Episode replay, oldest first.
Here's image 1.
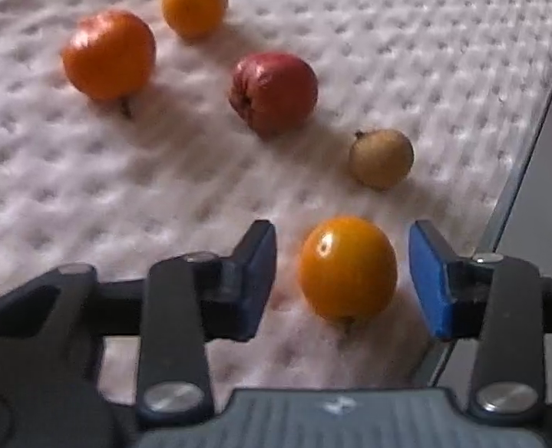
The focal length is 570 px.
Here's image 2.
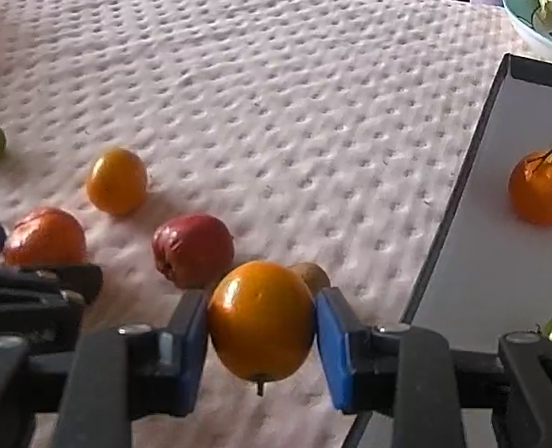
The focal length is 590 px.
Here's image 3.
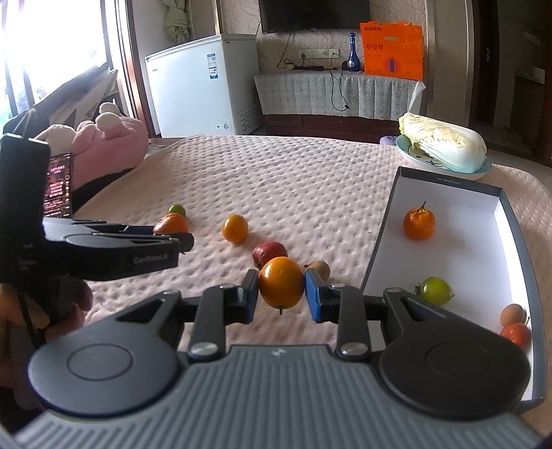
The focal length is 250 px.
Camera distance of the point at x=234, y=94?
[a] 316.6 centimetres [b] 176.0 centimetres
b

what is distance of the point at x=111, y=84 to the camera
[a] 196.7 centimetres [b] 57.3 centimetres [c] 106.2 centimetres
c

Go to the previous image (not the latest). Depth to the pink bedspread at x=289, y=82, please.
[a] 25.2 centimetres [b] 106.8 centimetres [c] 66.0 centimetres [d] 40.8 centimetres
d

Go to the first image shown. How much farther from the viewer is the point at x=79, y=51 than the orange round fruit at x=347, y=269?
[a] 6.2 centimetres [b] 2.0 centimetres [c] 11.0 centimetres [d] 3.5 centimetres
d

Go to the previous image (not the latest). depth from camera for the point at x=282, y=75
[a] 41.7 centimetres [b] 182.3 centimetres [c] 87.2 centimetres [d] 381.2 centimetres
a

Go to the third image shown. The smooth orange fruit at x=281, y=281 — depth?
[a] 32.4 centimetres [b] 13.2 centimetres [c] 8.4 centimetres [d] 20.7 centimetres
b

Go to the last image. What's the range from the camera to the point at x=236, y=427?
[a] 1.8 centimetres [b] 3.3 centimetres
b

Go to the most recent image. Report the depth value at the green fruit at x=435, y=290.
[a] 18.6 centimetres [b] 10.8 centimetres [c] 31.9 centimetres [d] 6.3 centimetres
a

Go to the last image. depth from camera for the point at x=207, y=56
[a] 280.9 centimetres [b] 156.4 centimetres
b

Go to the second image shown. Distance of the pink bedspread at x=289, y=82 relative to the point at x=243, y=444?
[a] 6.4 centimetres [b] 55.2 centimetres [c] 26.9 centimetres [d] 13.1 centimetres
c

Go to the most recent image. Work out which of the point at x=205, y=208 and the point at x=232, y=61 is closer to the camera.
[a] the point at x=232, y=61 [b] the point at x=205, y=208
b

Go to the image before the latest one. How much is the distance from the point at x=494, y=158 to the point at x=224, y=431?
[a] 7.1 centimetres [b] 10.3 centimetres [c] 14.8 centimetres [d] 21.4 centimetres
d

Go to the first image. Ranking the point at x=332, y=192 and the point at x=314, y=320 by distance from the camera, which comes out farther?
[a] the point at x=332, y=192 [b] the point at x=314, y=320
a

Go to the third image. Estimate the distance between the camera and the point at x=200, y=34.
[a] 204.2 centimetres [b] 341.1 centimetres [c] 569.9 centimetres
a

